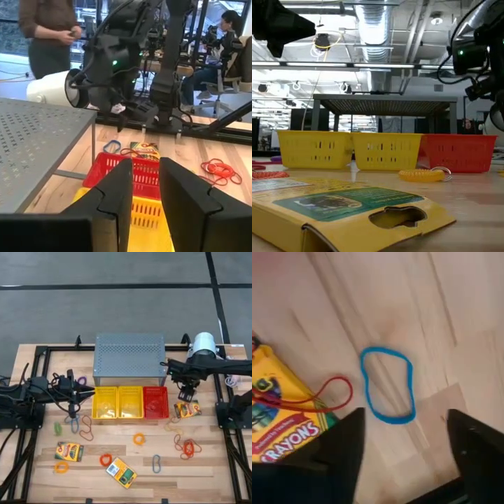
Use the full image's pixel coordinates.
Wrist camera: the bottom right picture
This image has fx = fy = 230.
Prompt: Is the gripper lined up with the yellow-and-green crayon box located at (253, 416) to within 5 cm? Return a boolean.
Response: False

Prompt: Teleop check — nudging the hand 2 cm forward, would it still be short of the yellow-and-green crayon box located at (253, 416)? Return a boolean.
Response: True

